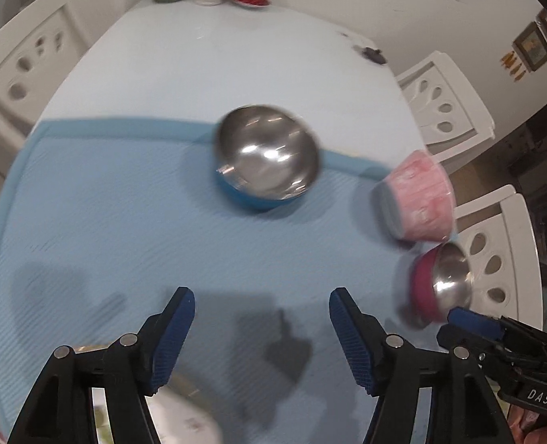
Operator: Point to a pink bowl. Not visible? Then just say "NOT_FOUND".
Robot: (418,196)
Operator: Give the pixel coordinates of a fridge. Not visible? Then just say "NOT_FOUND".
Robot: NOT_FOUND
